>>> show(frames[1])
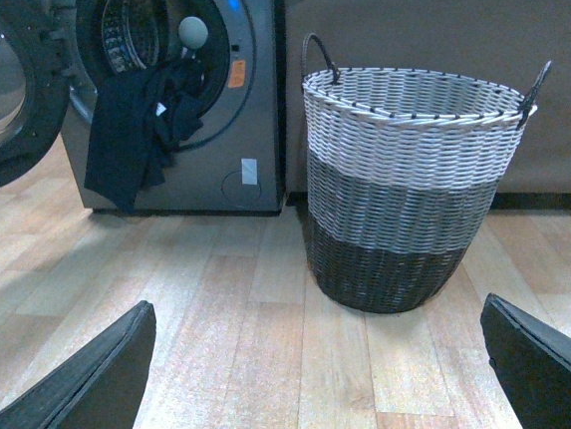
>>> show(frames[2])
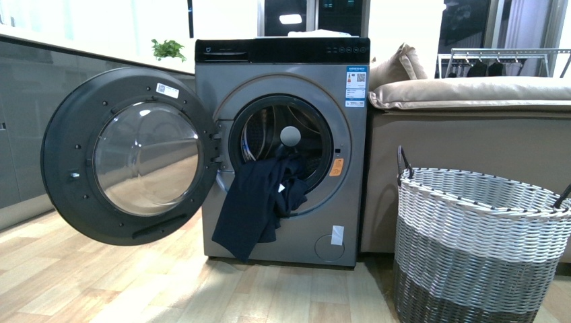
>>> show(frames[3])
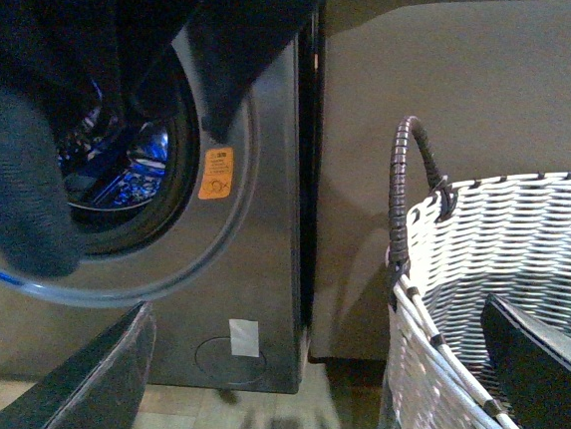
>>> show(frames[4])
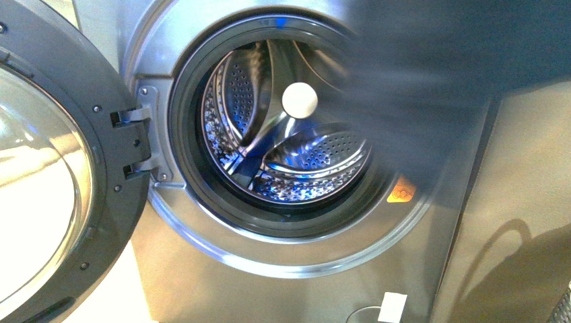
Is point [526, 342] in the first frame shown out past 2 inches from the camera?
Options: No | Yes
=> Yes
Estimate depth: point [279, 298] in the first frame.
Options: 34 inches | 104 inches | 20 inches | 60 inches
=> 34 inches
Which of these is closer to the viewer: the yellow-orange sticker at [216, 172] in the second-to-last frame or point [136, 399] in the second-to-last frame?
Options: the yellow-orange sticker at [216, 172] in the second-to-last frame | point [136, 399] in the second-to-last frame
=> point [136, 399] in the second-to-last frame
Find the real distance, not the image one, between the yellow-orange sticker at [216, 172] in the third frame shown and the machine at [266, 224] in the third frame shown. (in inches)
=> 3 inches.
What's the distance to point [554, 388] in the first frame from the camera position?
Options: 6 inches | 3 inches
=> 3 inches
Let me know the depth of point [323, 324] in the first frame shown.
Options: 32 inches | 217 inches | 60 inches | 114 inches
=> 32 inches
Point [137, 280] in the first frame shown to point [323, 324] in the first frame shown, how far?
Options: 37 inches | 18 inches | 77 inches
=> 18 inches
